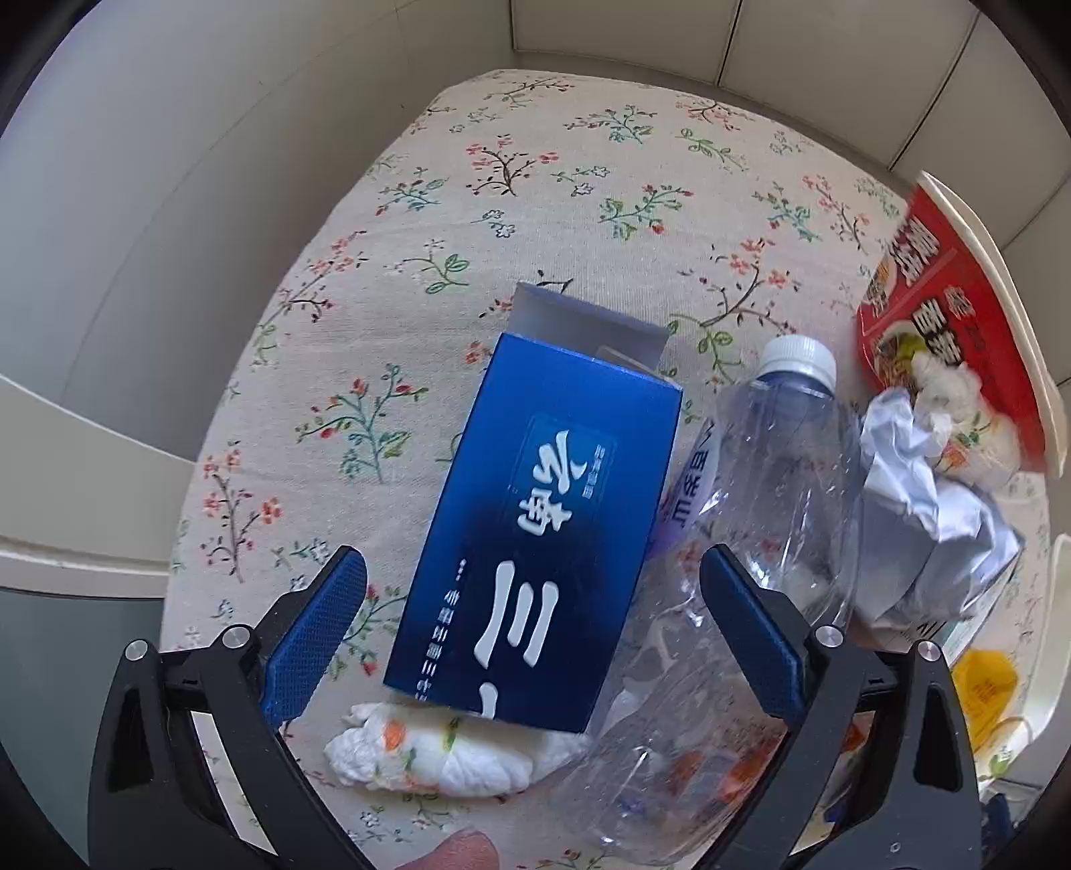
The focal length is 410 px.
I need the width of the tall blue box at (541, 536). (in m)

around 0.055 m

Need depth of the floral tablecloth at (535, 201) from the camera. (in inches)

around 6.9 in

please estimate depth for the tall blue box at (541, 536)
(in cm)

around 10.2 cm

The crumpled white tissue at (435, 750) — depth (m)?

around 0.095 m

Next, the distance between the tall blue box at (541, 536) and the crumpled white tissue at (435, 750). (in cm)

around 7.6 cm

